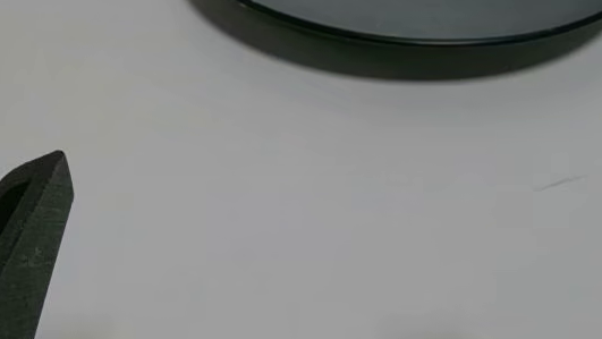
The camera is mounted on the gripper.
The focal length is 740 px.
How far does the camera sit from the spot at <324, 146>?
The camera is 11.2 inches from the spot at <324, 146>.
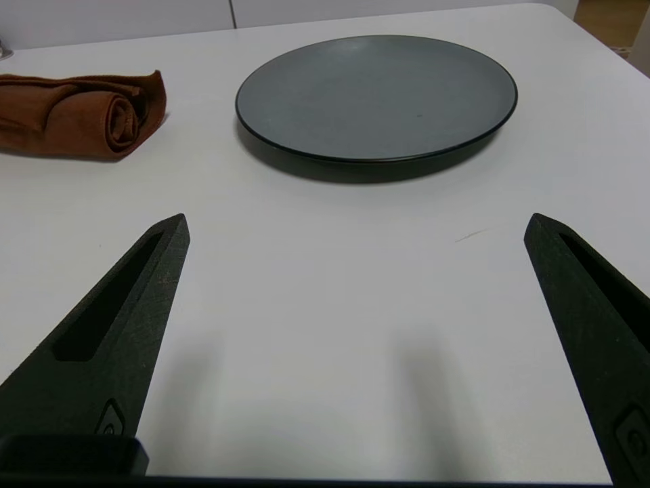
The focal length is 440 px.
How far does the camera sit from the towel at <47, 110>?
The camera is 13.4 inches from the towel at <47, 110>.
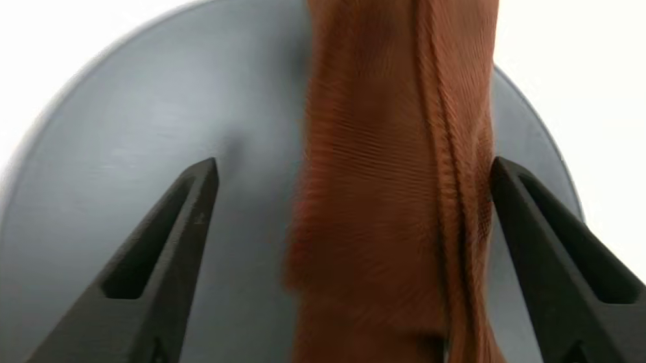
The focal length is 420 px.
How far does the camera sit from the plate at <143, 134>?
The camera is 6.9 inches from the plate at <143, 134>.
